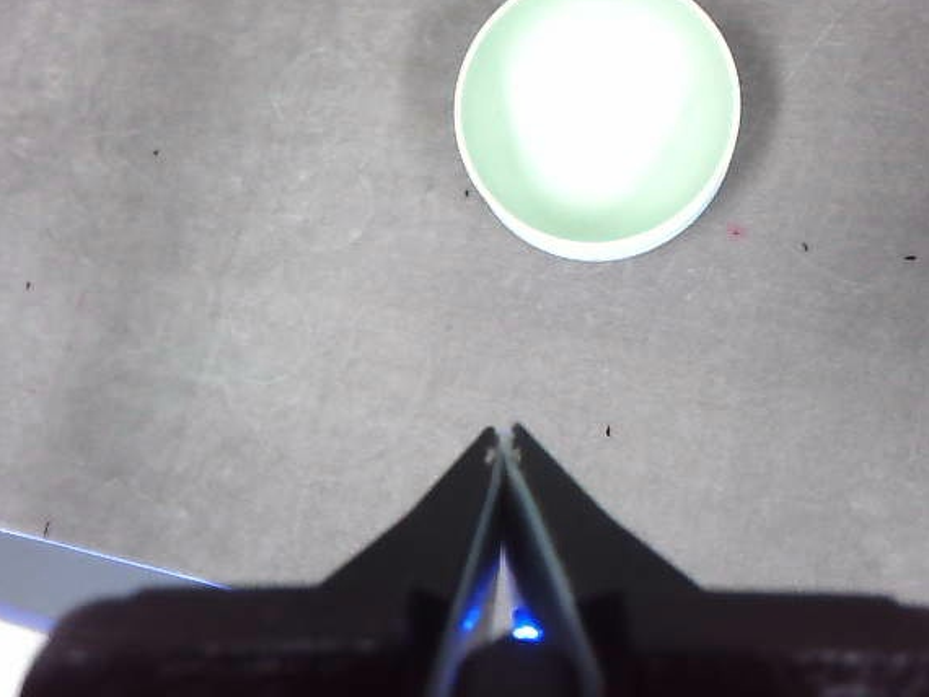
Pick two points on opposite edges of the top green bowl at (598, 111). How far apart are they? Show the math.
True size ≈ 13.8 cm
Edges: (453, 114), (740, 114)
Size in the image = 740 - 453 = 287 px
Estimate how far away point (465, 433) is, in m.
0.424
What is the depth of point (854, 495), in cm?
38.5
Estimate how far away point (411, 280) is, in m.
0.445
